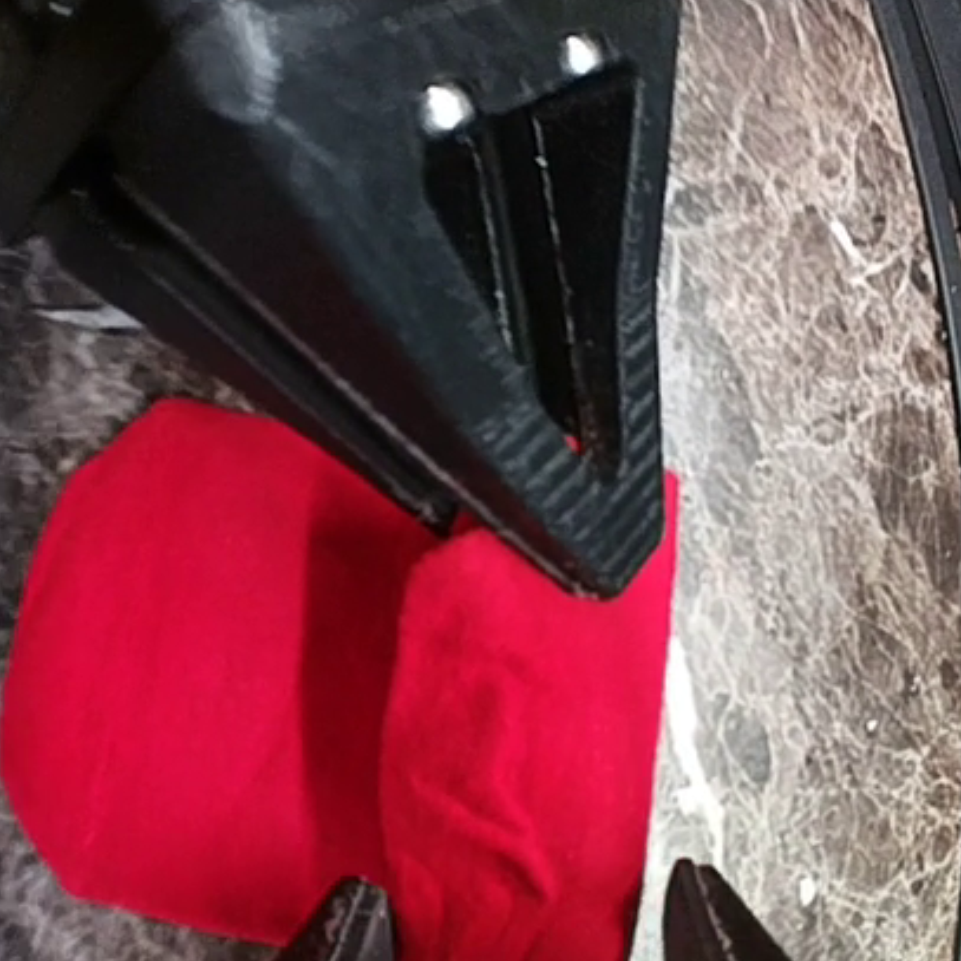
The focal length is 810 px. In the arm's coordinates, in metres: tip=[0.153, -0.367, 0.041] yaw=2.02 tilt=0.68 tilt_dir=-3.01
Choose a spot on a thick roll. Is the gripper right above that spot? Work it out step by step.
Thick roll: pixel (518, 735)
Going straight down, the gripper lands at: (526, 900)
Gap right in the image ≈ -0.002 m
Gap up in the image ≈ 0.022 m
Image right, in the arm's axes = (cos(yaw), sin(yaw)) = (cos(2.02), sin(2.02)) = (-0.434, 0.901)
Image up, in the arm's axes = (-sin(yaw), cos(yaw)) = (-0.901, -0.434)
Move = gap right * image right + gap up * image up = -0.002 * (-0.434, 0.901) + 0.022 * (-0.901, -0.434) = (-0.019, -0.011) m
Goal = tip + move = (0.153, -0.367) + (-0.019, -0.011) = (0.134, -0.378) m
Length of the move = sqrt((-0.019)^2 + (-0.011)^2) = 0.022 m
Lined up (within 0.02 m)? 0.022 >= 0.02, so no
